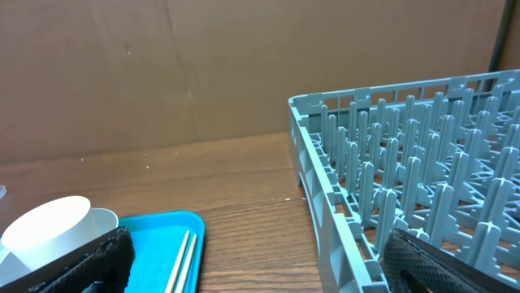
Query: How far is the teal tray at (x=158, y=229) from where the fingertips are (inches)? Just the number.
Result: 12.9
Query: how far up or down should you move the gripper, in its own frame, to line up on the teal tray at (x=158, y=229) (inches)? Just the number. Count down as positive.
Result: 7.7
